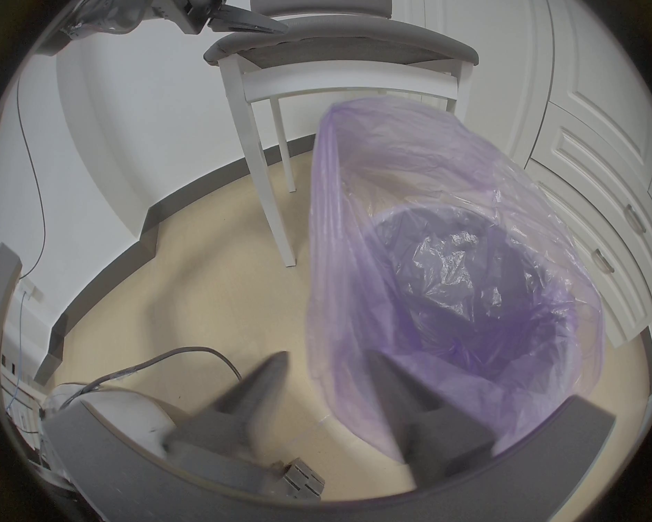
* **Euclidean the spot at pixel 215,262–the spot at pixel 182,289 (m):** 0.126
* **the spot at pixel 259,283 to the spot at pixel 251,214 straight line (m):** 0.311
* **estimated 3D distance, the spot at pixel 276,311 to the spot at pixel 198,392 (m):** 0.242
* **distance camera to the spot at pixel 276,311 (m):** 0.368
* **which farther the spot at pixel 251,214 vs the spot at pixel 259,283:** spot at pixel 251,214
* **the spot at pixel 215,262 vs the spot at pixel 211,292 depth delta (m):** 0.064
* **camera distance the spot at pixel 182,289 minus the spot at pixel 198,392 (m):** 0.165
